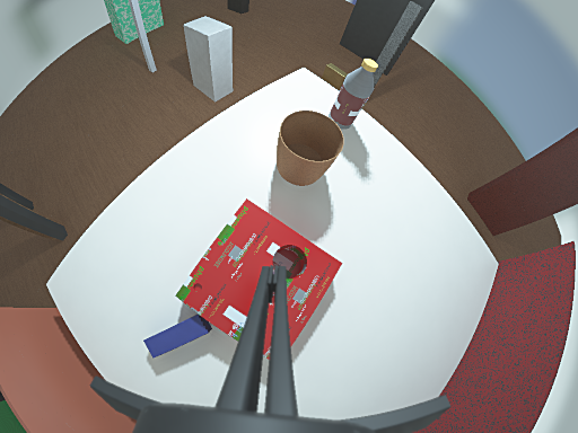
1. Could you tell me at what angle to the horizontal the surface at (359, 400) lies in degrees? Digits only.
0
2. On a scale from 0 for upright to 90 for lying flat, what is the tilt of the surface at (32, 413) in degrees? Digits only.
0
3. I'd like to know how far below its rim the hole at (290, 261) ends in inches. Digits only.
1.9
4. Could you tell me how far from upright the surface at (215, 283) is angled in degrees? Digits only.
90
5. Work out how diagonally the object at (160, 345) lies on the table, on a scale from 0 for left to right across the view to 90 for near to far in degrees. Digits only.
31
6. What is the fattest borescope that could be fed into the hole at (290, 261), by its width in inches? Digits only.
2.2
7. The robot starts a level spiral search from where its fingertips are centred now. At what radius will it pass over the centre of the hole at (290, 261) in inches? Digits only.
2.1
